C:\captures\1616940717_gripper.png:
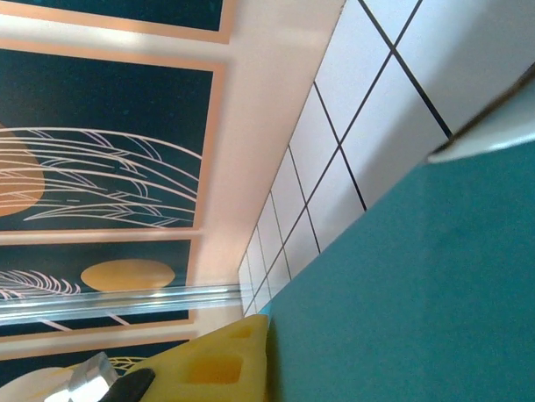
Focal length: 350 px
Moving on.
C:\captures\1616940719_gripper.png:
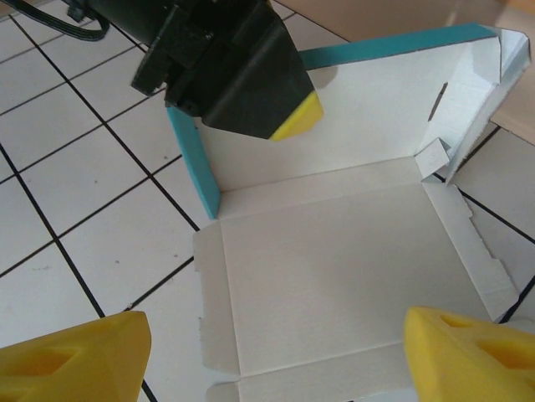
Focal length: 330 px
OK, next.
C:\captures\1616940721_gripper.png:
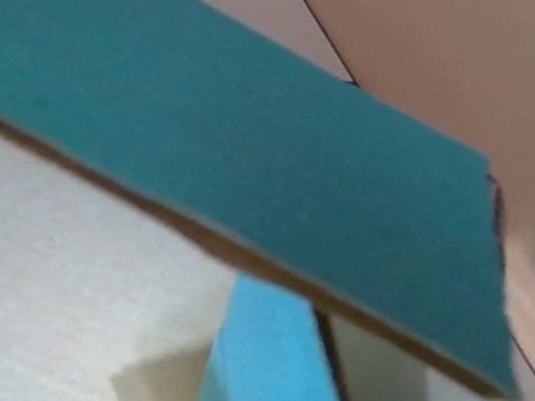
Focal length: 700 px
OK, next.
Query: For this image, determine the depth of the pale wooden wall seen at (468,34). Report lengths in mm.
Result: 272
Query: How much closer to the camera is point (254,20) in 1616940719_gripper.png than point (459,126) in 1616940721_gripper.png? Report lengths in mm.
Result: 135
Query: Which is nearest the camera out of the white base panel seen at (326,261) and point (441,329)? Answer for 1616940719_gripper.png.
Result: point (441,329)
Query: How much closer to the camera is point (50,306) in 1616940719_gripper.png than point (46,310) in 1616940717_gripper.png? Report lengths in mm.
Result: 458
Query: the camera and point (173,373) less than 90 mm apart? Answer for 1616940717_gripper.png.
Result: Yes
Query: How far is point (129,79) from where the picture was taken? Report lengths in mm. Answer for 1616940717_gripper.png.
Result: 348
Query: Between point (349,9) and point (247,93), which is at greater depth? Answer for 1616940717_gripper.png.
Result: point (247,93)
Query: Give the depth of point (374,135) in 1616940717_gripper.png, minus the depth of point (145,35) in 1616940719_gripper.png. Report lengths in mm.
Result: 127
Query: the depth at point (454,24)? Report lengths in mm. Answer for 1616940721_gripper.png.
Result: 278
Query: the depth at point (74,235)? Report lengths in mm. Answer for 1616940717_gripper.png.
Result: 554
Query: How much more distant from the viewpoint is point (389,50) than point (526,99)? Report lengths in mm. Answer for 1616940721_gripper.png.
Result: 56
